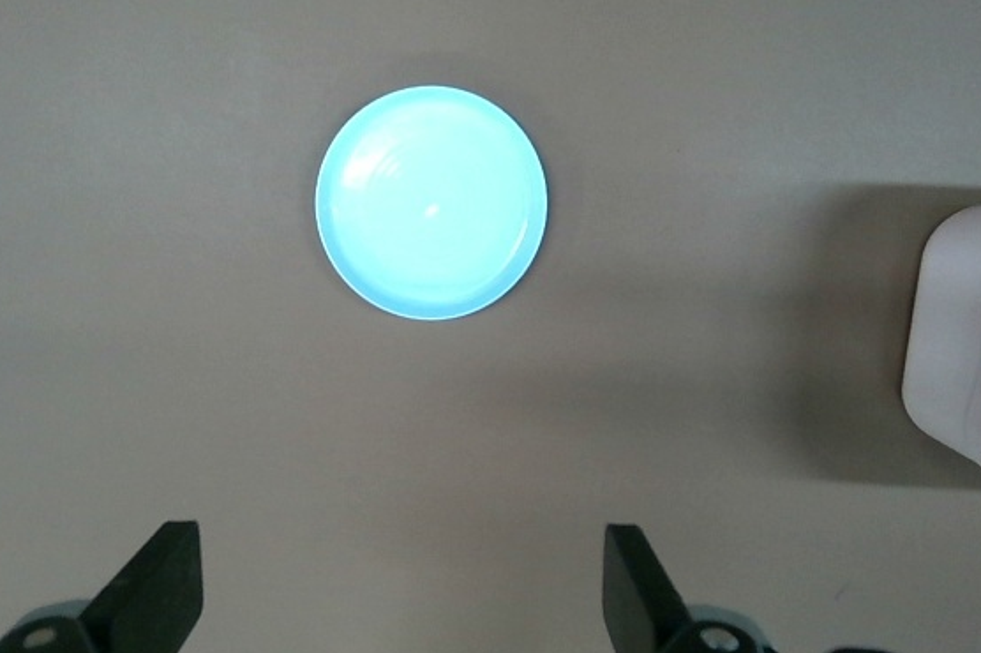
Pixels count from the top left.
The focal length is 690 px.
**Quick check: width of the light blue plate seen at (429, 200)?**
184 mm

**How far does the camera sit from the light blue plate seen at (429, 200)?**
558 mm

